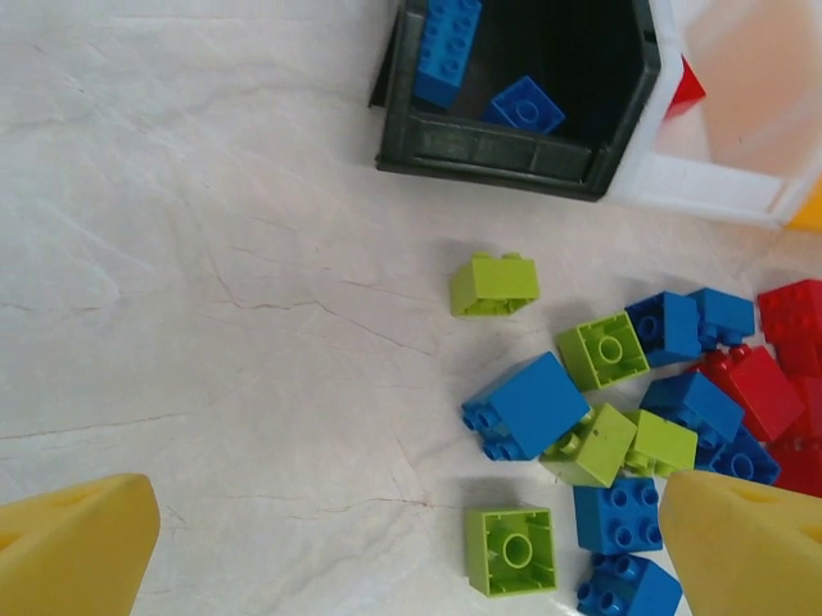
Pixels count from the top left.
To protect a centred gripper from the blue brick at <618, 516>, on which side should a bumper pad go, right or left?

right

Reading the photo left to right like a line of English text, do you come to the lime brick at <588, 456> before or after the photo's centre?

after

If someone accidentally deleted half the image and the lime brick at <588, 456> survived, which half went, right or left?

left

A scanner reads this picture one horizontal line at a time, beginning with the bottom line. Which of the blue brick at <618, 516> or the blue lego at <532, 404> does it reach first?

the blue brick

A person stands in front of the camera, facing it. Which of their hands, right or left, is farther from the blue brick at <618, 516>?

right

